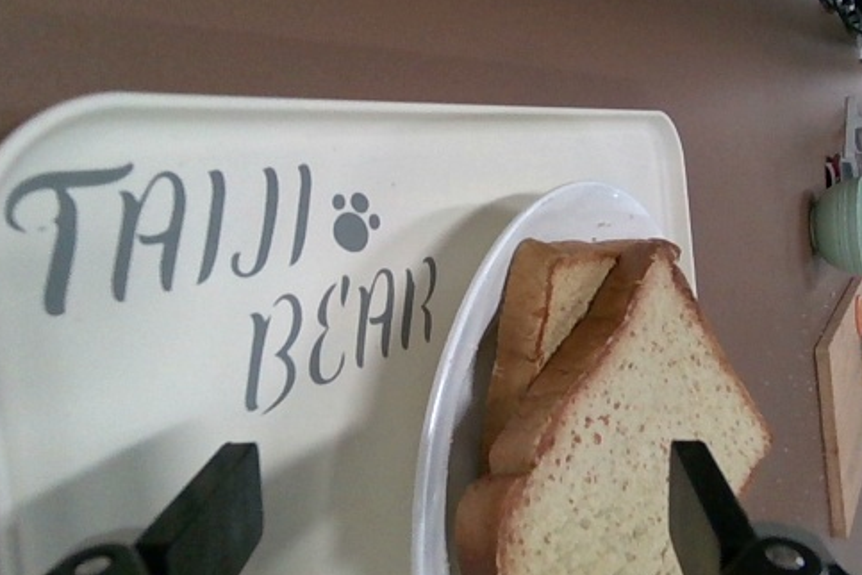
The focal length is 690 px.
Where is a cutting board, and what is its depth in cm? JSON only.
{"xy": [839, 354], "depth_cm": 84.6}
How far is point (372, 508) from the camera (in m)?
0.219
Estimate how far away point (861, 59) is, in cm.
133.5
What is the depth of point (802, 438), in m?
0.717
